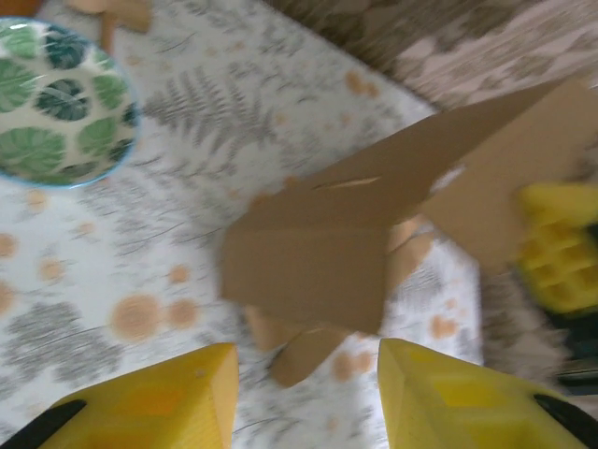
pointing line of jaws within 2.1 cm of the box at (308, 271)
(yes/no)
no
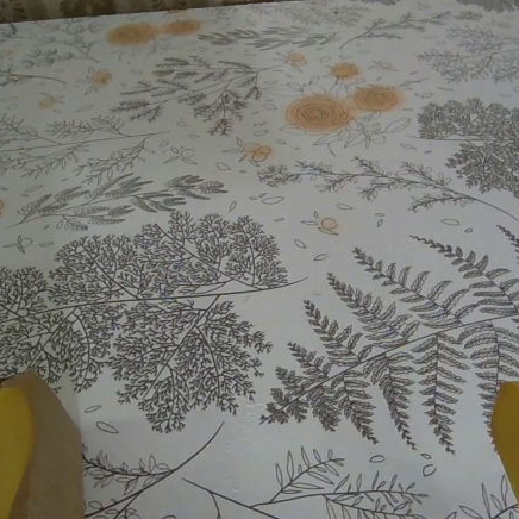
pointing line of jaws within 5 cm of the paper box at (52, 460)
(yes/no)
no
